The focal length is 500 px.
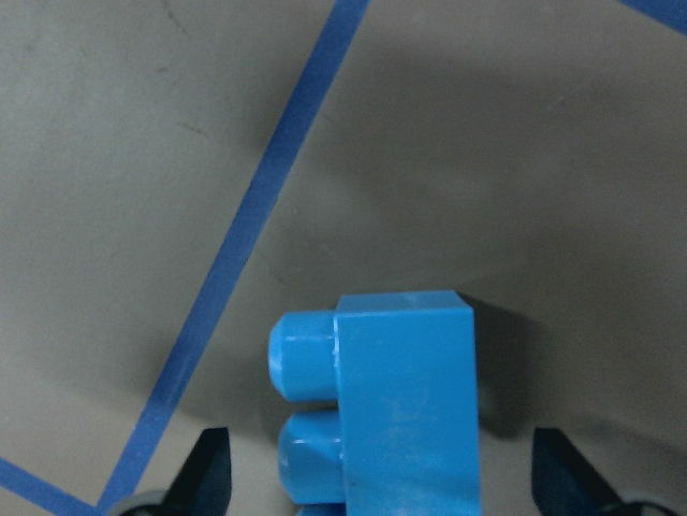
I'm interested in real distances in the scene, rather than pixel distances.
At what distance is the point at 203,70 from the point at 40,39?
55 mm

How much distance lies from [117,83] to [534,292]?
0.152 m

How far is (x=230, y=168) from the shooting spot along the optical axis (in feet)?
0.536

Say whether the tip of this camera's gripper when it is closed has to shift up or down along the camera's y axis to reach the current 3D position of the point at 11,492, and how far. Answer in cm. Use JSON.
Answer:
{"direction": "down", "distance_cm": 2.6}

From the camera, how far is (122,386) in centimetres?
17.2

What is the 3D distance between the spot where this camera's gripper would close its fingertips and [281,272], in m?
0.063

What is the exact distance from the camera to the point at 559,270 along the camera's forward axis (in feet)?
0.530

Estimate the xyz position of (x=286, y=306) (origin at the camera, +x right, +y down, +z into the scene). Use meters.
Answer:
(-0.020, 0.016, 0.167)

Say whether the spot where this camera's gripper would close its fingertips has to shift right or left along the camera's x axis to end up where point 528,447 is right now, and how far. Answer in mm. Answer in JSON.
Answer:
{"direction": "right", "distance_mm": 49}

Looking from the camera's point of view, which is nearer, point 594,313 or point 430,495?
point 430,495

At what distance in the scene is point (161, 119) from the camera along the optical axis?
163 mm

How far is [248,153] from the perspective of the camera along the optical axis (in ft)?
0.534

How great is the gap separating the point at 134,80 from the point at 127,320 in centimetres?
8.0

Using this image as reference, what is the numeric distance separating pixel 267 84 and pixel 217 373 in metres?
0.098

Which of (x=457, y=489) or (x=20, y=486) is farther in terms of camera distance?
(x=20, y=486)

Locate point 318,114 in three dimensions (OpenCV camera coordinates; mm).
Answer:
(-9, -47, 161)

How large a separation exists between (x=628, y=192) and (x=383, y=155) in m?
0.079

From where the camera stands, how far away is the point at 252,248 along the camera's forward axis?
166 millimetres

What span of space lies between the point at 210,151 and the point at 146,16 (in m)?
0.047

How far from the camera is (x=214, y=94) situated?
0.162 m

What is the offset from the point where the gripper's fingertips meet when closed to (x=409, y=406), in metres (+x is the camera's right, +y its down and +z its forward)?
(0.005, -0.017, -0.024)

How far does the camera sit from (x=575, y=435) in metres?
0.166

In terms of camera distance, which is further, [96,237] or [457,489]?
[96,237]

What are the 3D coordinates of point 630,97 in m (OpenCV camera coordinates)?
(0.089, -0.051, 0.156)

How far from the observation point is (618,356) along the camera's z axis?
0.163 meters
